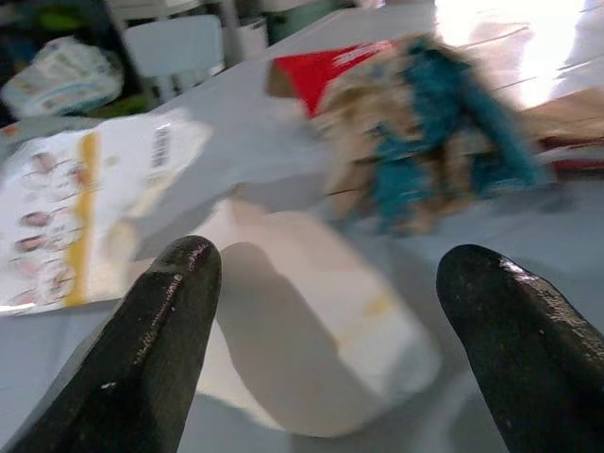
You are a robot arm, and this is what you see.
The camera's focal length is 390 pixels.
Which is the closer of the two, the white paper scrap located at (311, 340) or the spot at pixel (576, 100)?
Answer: the white paper scrap located at (311, 340)
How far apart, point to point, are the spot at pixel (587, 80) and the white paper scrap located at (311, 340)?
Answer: 0.27 m
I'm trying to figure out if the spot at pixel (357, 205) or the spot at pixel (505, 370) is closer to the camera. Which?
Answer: the spot at pixel (505, 370)
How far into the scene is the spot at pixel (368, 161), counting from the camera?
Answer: 0.14 m
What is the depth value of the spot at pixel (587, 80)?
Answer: 0.25 m
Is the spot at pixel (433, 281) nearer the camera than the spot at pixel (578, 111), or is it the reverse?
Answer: the spot at pixel (433, 281)
